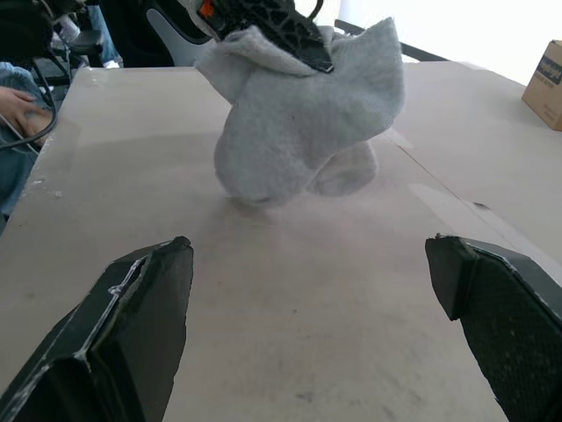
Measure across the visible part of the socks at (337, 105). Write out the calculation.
Physical size ≈ 11.1 cm
Endpoints: (227, 120), (404, 97)
Size in the image = √((404 − 227)² + (120 − 97)²) = 178 px
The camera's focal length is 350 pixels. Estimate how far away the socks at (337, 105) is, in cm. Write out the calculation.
Depth = focal length × physical size ÷ size in the image = 350 × 11.1 ÷ 178 = 21.8 cm
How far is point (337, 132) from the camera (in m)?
0.20
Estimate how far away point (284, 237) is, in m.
0.26
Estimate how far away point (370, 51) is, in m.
0.19
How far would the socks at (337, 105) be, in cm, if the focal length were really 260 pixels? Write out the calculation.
Depth = focal length × physical size ÷ size in the image = 260 × 11.1 ÷ 178 = 16.2 cm
